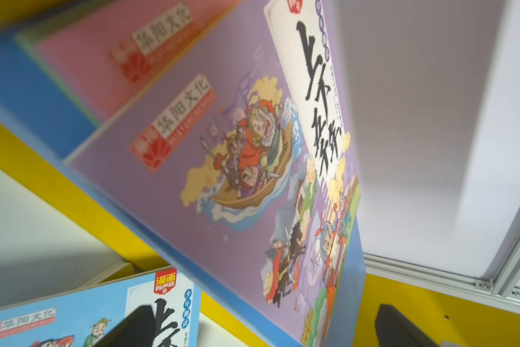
The lateral and vertical move bringing the gripper in line with the purple book is 0.017 m to the left and 0.053 m up.
In the pointing direction, the distance still to close between the jaws and the purple book is 0.032 m.
